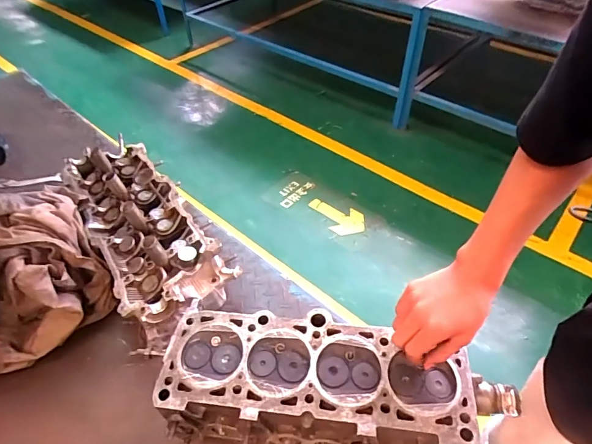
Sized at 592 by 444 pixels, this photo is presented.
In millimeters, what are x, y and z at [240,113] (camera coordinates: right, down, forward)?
(-335, -650, 2365)

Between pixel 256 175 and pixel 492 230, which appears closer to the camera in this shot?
pixel 492 230

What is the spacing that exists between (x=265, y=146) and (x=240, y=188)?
1.099 feet

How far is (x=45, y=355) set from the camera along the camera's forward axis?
67.9 cm

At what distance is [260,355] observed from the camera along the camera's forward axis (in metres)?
0.52

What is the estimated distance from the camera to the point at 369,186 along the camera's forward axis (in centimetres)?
201.4

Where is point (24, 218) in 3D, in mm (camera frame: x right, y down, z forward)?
(-458, -7, 665)

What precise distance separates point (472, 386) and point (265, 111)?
219.1cm

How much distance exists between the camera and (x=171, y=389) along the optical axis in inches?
19.12

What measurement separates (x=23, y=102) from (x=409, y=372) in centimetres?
129.7

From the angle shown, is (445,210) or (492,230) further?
(445,210)

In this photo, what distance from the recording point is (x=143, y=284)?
0.68m

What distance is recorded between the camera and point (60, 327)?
2.199ft

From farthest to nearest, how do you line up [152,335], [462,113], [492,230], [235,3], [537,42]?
[235,3]
[462,113]
[537,42]
[152,335]
[492,230]

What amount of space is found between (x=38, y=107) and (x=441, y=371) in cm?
128.0

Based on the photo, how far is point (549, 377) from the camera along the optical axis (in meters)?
0.44

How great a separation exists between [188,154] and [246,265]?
1.44 meters

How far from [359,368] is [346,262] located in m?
1.23

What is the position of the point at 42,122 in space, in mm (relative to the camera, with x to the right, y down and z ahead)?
(-738, -289, 1147)

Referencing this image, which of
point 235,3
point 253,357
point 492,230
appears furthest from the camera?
point 235,3

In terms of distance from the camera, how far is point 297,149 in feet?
7.20

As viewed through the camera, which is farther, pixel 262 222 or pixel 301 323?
pixel 262 222

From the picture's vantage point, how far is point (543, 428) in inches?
18.45
